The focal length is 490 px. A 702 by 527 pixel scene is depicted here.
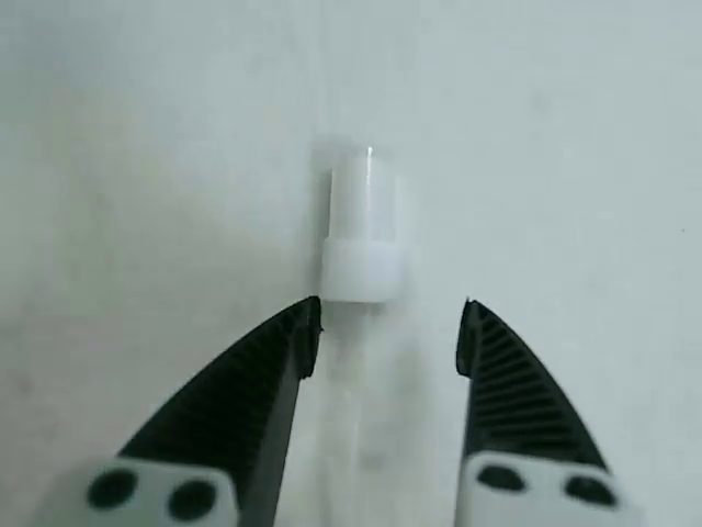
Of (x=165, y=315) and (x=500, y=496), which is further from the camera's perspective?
(x=165, y=315)

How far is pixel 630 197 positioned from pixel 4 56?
0.220 m

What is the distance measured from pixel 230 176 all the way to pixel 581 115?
0.125 metres

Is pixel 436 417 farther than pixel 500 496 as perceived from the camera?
Yes

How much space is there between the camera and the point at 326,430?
0.169m

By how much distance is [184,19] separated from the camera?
167 millimetres

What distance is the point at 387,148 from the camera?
17.2cm

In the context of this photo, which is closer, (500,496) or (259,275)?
(500,496)

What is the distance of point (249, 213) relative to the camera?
0.170 meters

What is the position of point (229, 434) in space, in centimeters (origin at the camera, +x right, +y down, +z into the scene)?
(-2.4, 3.1, 9.0)

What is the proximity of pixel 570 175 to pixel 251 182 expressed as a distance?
0.367 feet

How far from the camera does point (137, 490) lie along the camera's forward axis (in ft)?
0.241

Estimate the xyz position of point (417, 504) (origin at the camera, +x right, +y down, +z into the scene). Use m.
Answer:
(0.019, 0.082, 0.169)

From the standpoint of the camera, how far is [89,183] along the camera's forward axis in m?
0.168

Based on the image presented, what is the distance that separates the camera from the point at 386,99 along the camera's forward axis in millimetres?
172

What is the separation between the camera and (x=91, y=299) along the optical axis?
6.60 inches

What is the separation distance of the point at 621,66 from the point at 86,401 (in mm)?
218

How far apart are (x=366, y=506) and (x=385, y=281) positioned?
0.076 metres

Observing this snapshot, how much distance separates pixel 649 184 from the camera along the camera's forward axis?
176mm

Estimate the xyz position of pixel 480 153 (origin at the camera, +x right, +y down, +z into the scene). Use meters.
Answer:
(0.042, -0.039, 0.174)

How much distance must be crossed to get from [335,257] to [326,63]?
0.068 meters
